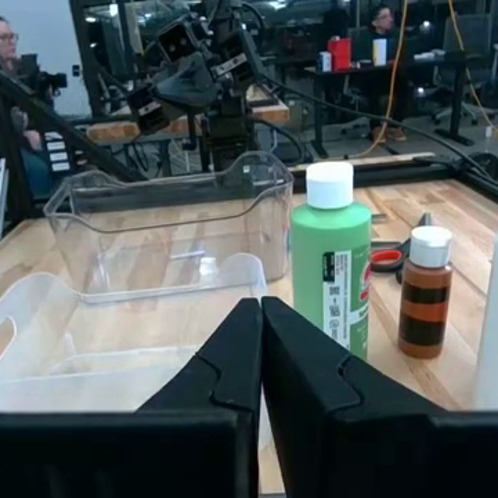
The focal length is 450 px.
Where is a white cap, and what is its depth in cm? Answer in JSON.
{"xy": [329, 174], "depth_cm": 25.7}
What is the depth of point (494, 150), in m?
3.99
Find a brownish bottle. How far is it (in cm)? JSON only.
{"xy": [428, 269], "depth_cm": 31.8}
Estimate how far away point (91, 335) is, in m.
0.42
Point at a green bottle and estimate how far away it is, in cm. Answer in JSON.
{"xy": [332, 220], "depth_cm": 25.6}
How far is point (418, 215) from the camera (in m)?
0.61
